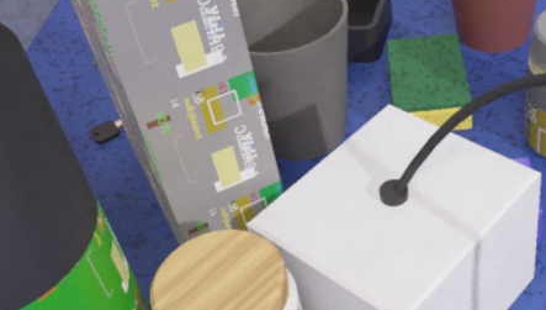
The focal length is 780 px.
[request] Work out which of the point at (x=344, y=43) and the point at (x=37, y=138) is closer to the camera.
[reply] The point at (x=37, y=138).
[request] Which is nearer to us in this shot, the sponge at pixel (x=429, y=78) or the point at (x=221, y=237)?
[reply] The point at (x=221, y=237).
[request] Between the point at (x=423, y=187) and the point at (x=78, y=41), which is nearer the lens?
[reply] The point at (x=423, y=187).
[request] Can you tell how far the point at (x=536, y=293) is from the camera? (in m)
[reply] About 0.439 metres.
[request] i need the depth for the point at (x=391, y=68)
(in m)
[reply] About 0.578 metres.
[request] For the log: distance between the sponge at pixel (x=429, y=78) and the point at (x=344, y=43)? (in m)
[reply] About 0.084 metres.
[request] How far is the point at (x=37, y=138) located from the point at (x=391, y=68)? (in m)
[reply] About 0.346 metres.
